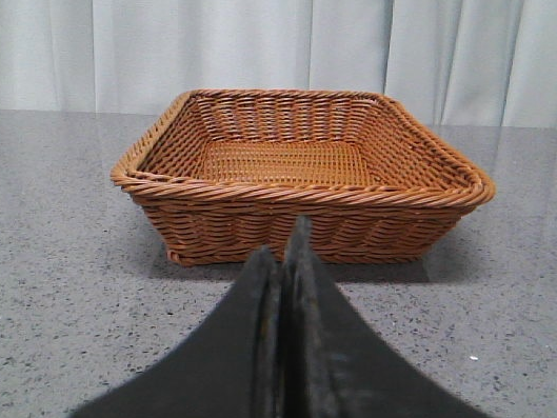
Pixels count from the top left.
**Question:** So how much further back is point (147, 37) than point (222, 163), then in centimetres?
**Answer:** 20.5 centimetres

**Question:** Is the gap between the camera and the brown basket seen at (303, 195) smaller than 70 centimetres? Write 1 for yes and 0 for no.
**Answer:** 1

**Question:** How far off is point (21, 294) from whoever took this picture in centimetres?
**Answer:** 31.6 centimetres

